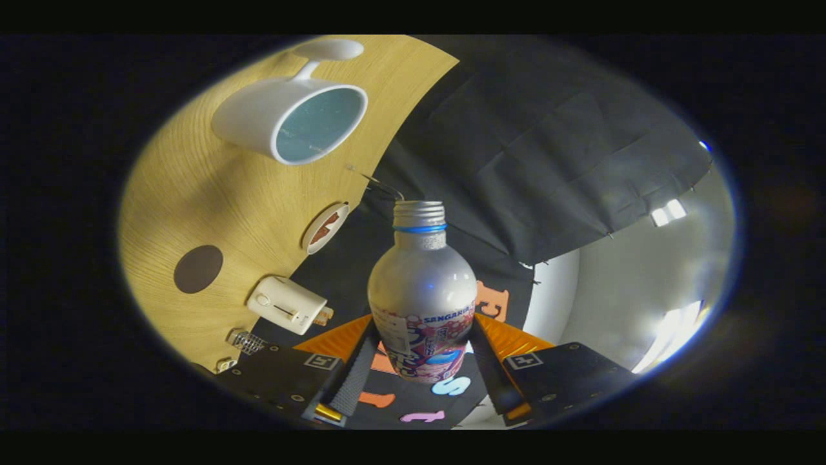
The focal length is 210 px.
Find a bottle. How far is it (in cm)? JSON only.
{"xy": [423, 278], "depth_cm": 10.0}
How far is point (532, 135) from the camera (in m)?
0.553
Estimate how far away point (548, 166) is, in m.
0.627
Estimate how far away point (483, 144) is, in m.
0.658
